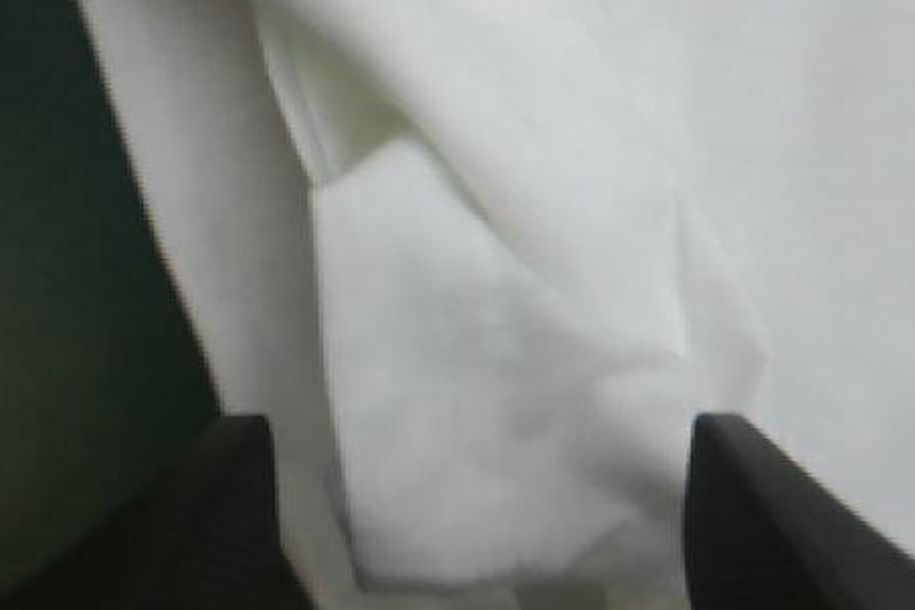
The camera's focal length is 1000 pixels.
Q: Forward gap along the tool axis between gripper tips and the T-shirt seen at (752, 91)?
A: 2.6 inches.
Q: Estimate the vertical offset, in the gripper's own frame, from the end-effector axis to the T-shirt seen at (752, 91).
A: Up 1.3 inches.
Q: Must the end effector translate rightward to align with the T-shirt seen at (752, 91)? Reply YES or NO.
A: YES.
